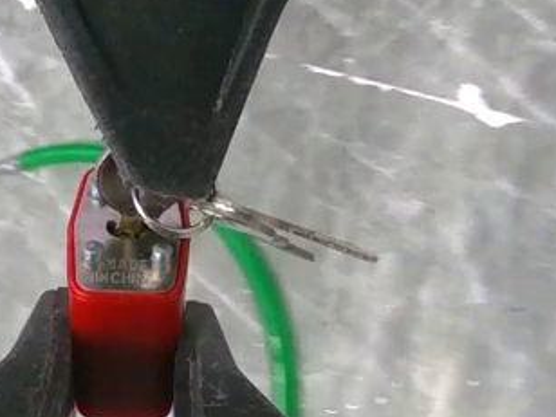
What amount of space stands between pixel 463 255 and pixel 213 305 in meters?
0.134

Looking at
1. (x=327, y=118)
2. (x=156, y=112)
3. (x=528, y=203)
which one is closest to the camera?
(x=156, y=112)

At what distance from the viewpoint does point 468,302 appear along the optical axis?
1.265 feet

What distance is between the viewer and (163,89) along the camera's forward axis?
0.106 metres

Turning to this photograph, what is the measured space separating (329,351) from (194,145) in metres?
0.307

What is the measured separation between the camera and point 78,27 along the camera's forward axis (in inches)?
3.86

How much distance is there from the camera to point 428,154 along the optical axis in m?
0.400

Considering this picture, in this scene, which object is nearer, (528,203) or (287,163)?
(528,203)

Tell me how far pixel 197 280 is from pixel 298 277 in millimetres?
59

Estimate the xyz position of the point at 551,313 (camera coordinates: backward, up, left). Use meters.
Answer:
(-0.373, -0.048, -0.123)

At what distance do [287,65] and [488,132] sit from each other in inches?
4.37

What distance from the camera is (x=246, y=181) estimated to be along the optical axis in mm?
432

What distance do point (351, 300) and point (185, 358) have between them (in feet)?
0.983

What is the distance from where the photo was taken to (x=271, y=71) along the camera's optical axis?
434mm

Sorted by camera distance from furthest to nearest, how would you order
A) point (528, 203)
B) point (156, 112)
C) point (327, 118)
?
1. point (327, 118)
2. point (528, 203)
3. point (156, 112)

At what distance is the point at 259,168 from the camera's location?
430 mm

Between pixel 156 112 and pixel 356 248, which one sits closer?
pixel 156 112

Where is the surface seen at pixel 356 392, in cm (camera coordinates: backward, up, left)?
(-39.7, -9.2, -3.8)

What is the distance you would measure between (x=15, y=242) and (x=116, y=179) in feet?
1.273

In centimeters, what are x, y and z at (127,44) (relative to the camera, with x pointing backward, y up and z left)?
(-10.1, 2.2, 2.0)

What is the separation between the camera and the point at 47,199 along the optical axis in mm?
475

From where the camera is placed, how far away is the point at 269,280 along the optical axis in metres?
0.415

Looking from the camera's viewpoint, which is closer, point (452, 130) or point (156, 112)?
point (156, 112)
